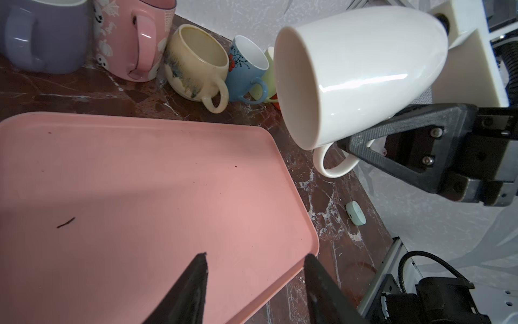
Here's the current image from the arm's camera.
If a lamp at the camera lit two equally pale objects, which would get less light, the blue mug @ (249, 64) or the white mug @ (357, 62)? -> the blue mug
If this photo were rotated 90 degrees counterclockwise, would the blue mug @ (249, 64) be below or above the white mug @ (357, 62)? -> below
To centre the pink tray @ (168, 190) in the next shot, should the wrist yaw left or right? -> left
Which way in the image should the blue mug @ (249, 64) be dragged so it ends up nearer the white mug @ (357, 62), right or left? -> right
Which side of the pink tray @ (168, 190) do I nudge, left or right, so it ends up closer to the middle of the image? -> left
To make 'the white mug @ (357, 62) is ___ the camera than the blue mug @ (249, 64)' true, which would you put in the blank, closer to or farther from? -> closer to
